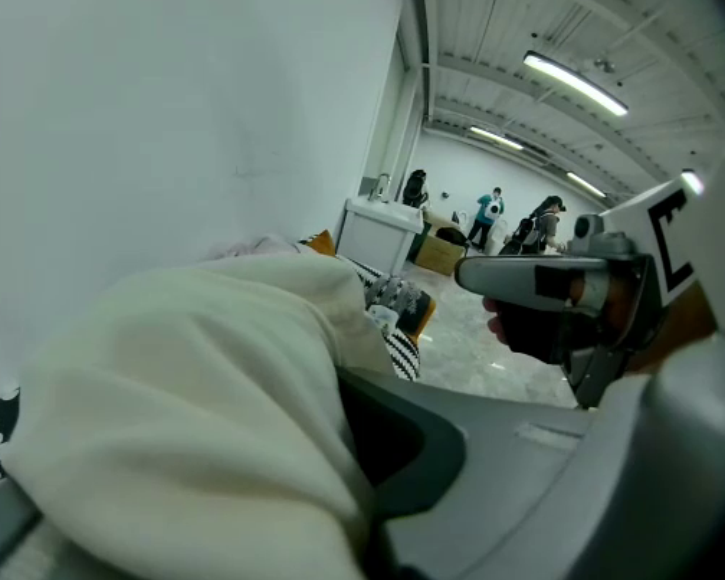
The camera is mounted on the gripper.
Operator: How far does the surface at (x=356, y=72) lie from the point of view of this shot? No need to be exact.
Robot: 0.73 m
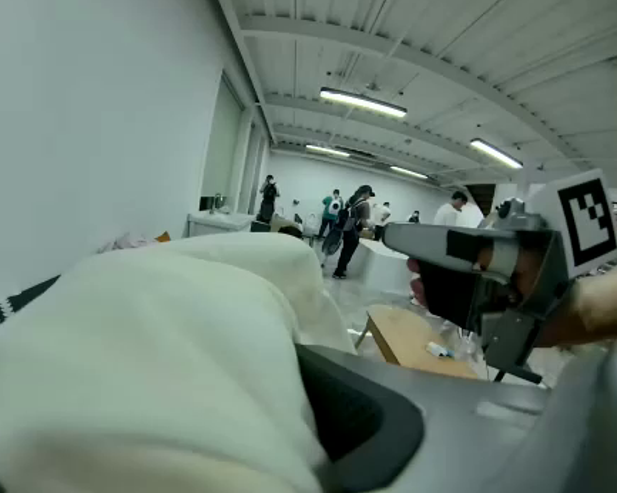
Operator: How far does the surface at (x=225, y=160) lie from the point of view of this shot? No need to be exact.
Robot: 3.07 m
